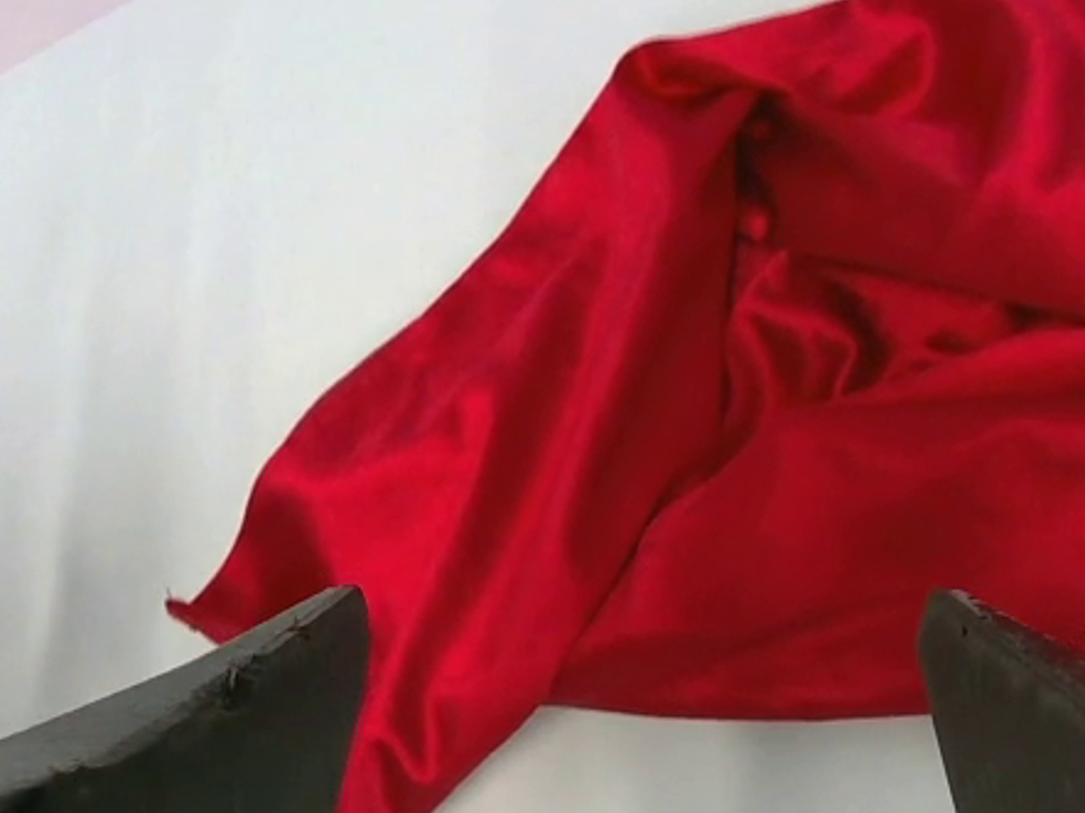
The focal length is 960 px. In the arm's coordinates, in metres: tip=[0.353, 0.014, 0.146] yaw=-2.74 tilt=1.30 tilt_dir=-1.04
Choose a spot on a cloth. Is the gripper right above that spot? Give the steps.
Cloth: pixel (897, 293)
Where the gripper would land: (827, 721)
Offset right in the image ≈ 0.030 m
Offset up in the image ≈ 0.117 m
Image right, in the arm's axes = (cos(yaw), sin(yaw)) = (cos(-2.74), sin(-2.74)) = (-0.920, -0.391)
Image up, in the arm's axes = (-sin(yaw), cos(yaw)) = (0.391, -0.920)
Move = offset right * image right + offset up * image up = 0.030 * (-0.920, -0.391) + 0.117 * (0.391, -0.920) = (0.018, -0.119) m
New position = tip + move = (0.353, 0.014) + (0.018, -0.119) = (0.371, -0.105) m
Distance to move = sqrt(0.018^2 + (-0.119)^2) = 0.120 m
Lined up (within 0.02 m)? 0.120 >= 0.02, so no
